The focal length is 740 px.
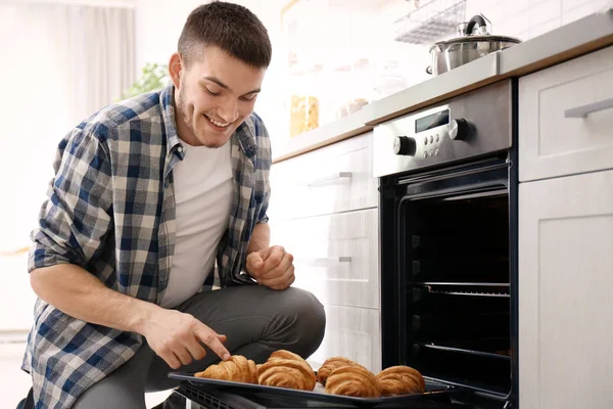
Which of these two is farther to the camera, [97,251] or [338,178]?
[338,178]

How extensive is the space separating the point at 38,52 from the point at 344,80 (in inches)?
138

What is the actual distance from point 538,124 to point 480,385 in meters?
0.59

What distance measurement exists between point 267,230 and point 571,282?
992 mm

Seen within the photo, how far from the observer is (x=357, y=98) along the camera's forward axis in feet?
9.00

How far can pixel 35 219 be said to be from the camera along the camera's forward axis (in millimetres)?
5910

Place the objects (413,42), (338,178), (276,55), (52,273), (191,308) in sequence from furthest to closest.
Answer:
(276,55), (413,42), (338,178), (191,308), (52,273)

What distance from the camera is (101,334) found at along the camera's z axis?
170 centimetres

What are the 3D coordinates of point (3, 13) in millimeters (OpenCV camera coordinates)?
(-2443, -1537, 5945)

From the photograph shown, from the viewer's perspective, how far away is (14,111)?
234 inches

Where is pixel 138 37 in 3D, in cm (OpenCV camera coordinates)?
(-143, -142, 628)

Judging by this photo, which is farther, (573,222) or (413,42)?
(413,42)

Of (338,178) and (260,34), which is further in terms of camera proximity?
(338,178)

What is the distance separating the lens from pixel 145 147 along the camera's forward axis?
172cm

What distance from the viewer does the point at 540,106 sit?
4.61 ft

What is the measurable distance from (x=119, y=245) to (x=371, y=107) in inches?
31.0

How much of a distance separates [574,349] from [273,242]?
1.87 m

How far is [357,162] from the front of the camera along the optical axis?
2199mm

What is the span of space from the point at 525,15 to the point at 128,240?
1461mm

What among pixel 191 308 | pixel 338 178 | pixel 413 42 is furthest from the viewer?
pixel 413 42

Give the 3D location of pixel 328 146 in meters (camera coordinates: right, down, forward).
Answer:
(0.07, -0.19, 2.43)

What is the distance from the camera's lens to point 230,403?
4.13ft

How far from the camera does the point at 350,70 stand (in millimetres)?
3420
